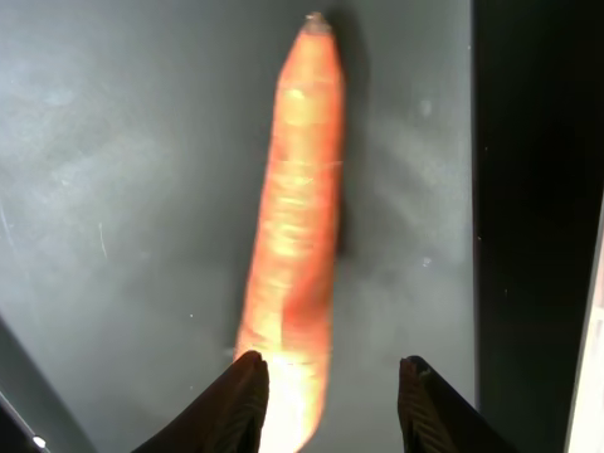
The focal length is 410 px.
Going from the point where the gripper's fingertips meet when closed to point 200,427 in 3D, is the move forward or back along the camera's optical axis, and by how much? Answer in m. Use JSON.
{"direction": "back", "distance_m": 0.033}

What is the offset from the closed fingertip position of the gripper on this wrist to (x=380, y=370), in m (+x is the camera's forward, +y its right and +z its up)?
(0.052, 0.022, -0.018)

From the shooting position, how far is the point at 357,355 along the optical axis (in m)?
0.143

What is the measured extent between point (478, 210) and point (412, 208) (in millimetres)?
21

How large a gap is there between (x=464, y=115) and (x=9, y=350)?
158 millimetres

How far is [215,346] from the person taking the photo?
0.459 feet

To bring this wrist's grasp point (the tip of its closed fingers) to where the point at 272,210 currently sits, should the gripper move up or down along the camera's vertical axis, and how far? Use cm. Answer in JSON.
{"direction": "up", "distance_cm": 3.8}

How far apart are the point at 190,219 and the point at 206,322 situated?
0.037 metres

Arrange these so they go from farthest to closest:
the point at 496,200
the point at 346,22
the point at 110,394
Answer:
1. the point at 110,394
2. the point at 496,200
3. the point at 346,22

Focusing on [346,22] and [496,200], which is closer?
[346,22]

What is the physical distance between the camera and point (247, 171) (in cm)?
11.3

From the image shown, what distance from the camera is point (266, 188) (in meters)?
0.107

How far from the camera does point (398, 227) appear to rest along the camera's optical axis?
4.75 inches

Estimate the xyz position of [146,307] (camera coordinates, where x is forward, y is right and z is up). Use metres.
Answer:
(0.132, -0.048, -0.026)

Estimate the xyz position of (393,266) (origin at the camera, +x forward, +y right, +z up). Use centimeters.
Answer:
(12.7, 2.9, -1.2)

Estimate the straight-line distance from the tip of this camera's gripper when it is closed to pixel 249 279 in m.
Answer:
0.044

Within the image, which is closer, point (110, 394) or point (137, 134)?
point (137, 134)

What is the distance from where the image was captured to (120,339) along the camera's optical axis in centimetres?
13.8

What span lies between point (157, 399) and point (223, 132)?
102 millimetres

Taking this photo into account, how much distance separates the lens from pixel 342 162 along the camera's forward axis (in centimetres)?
11.1

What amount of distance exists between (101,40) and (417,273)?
10.6 cm

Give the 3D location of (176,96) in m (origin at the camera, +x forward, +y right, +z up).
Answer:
(0.104, -0.031, 0.032)

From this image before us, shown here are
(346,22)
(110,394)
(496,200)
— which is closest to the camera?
(346,22)

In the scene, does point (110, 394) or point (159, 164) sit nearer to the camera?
point (159, 164)

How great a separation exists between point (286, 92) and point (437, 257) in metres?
0.068

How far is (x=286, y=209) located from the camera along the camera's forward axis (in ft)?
0.339

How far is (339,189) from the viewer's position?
0.115 m
